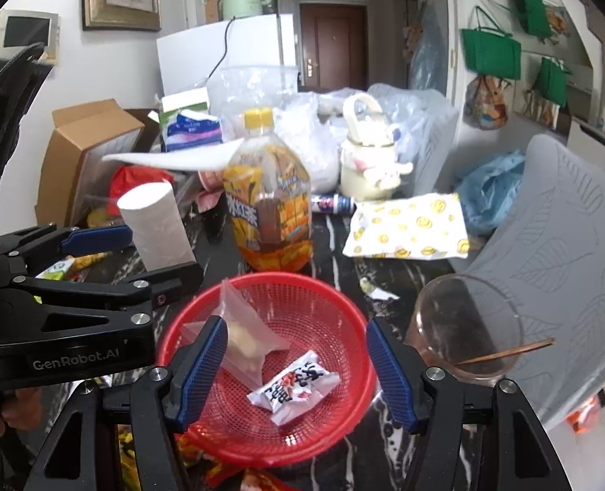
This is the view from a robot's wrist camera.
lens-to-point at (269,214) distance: 26.7 cm.
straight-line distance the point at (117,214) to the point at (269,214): 33.8 cm.
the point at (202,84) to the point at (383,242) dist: 85.7 cm.
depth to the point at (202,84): 77.7 cm.
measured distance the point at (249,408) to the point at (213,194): 41.2 cm.
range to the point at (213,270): 35.4 cm.
